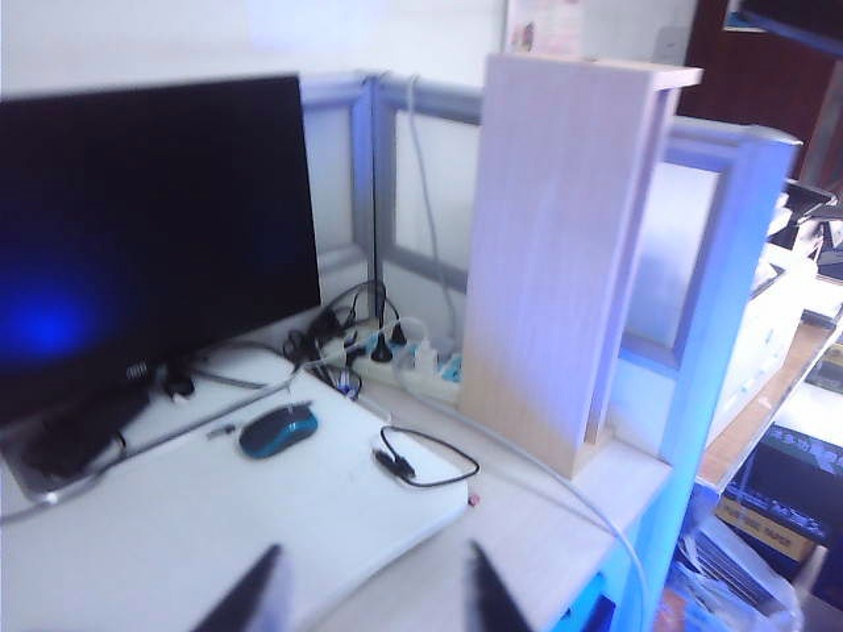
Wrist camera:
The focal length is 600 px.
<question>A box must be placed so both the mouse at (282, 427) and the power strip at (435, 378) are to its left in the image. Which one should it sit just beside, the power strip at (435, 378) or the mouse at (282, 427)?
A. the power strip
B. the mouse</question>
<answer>A.</answer>
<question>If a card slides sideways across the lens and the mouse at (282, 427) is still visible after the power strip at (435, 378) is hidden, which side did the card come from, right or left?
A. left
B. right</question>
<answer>B.</answer>
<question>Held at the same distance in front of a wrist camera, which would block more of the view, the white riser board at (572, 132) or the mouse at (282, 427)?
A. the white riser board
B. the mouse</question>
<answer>A.</answer>
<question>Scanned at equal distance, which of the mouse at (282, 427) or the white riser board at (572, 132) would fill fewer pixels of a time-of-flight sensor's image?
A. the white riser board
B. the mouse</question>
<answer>B.</answer>
